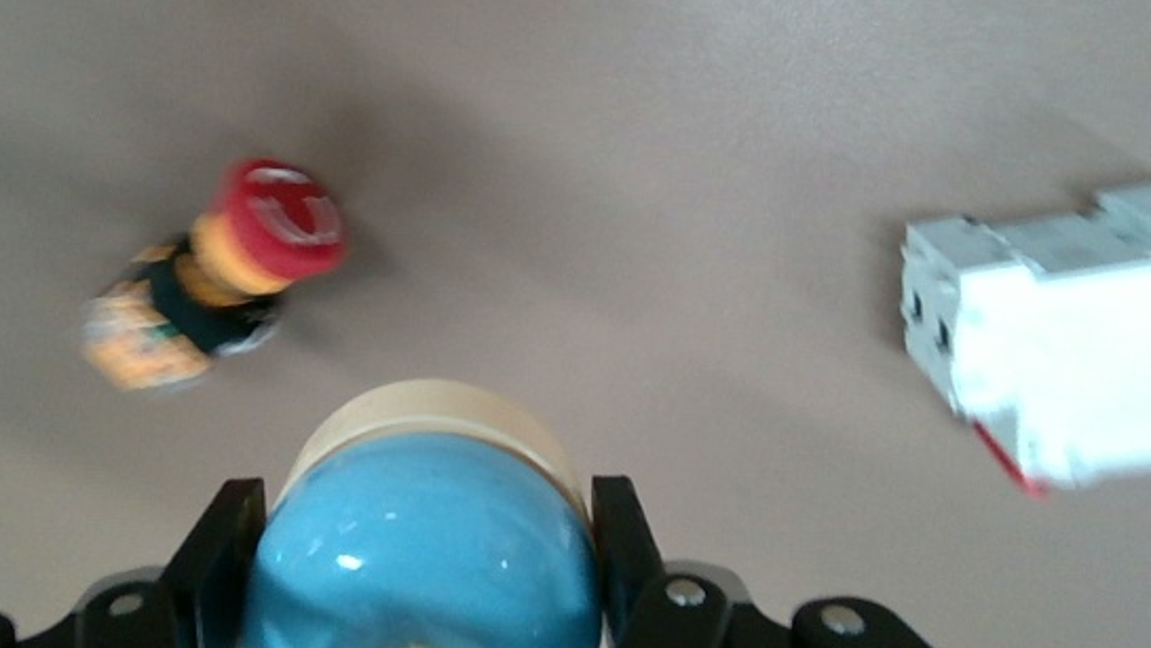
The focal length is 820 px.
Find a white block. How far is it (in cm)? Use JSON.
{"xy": [1048, 334], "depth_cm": 20.7}
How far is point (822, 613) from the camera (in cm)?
10.4
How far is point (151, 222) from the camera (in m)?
0.255
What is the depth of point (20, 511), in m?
0.301
